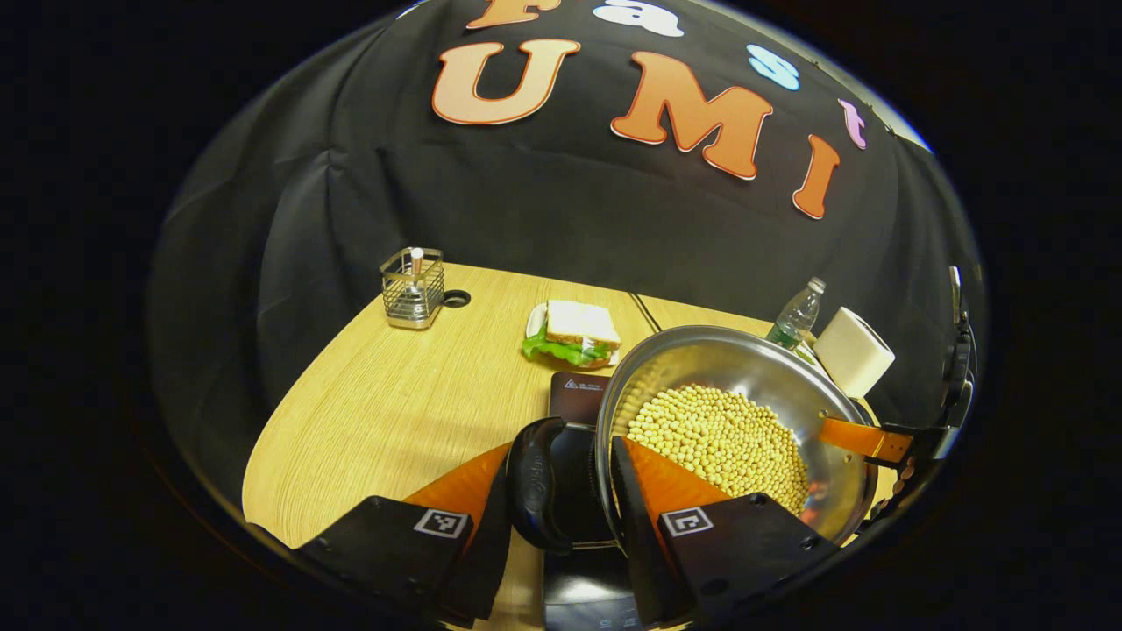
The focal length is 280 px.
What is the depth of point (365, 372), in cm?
30.8
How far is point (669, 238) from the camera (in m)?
0.59
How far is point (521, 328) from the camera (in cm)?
46.7
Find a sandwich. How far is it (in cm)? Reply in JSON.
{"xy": [578, 338], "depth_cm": 39.9}
